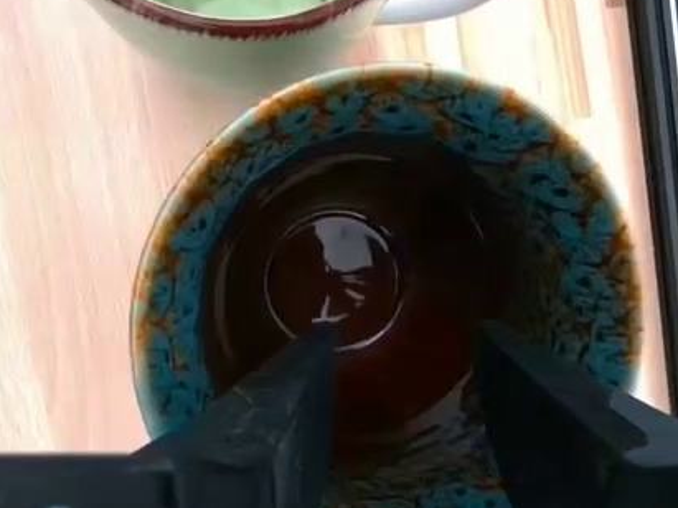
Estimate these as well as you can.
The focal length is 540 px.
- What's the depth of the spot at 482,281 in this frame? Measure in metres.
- 0.154 metres
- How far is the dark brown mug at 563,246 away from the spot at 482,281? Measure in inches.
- 1.5 inches
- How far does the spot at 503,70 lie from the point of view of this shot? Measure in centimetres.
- 37.1 centimetres
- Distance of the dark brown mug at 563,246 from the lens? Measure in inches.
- 4.6 inches
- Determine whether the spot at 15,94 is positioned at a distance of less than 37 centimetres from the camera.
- yes
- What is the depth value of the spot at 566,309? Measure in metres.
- 0.120 metres
